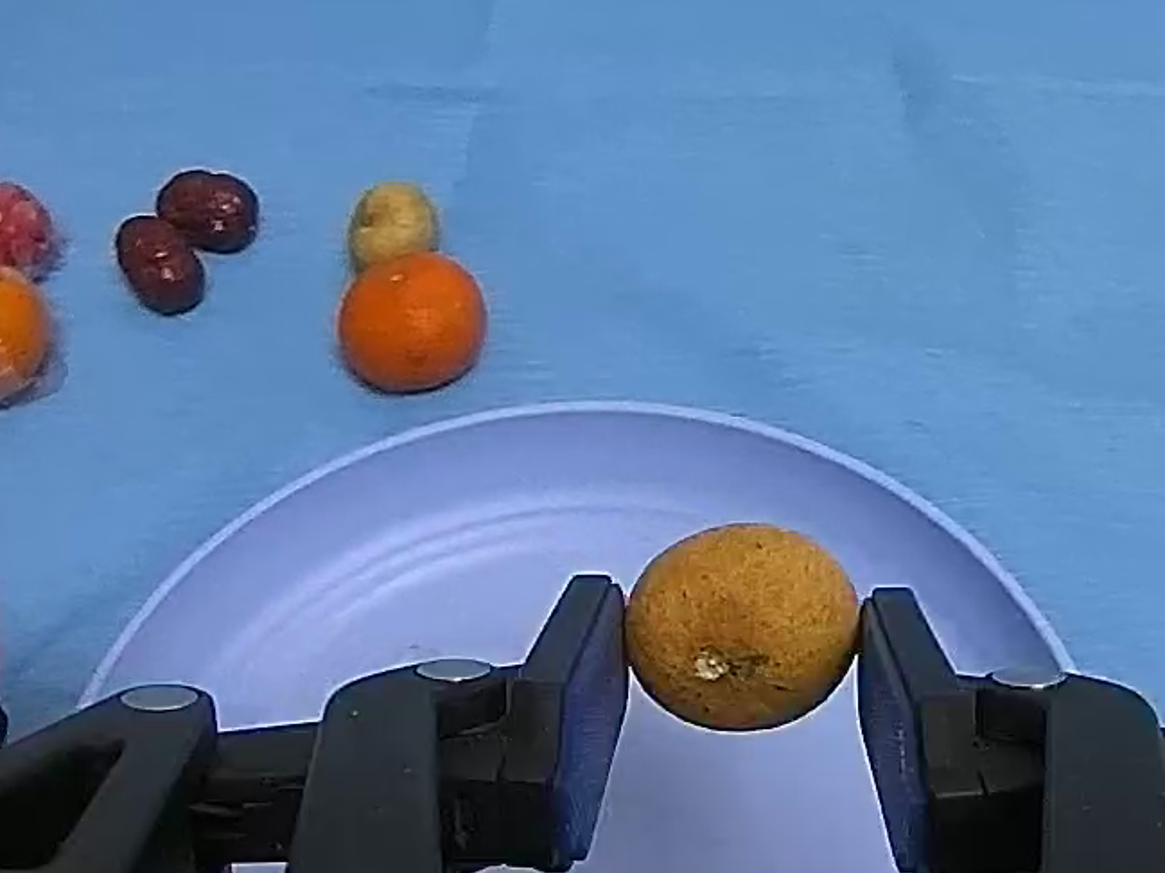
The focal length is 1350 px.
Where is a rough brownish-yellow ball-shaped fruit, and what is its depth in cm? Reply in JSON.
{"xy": [740, 624], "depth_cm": 13.6}
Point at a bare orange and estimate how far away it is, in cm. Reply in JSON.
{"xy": [411, 317], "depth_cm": 32.3}
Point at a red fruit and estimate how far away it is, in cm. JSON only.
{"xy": [2, 227], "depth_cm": 34.9}
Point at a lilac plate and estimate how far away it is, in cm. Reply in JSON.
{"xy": [740, 859], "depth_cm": 23.6}
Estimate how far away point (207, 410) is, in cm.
32.9
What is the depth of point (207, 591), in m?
0.26
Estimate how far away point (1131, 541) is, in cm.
28.9
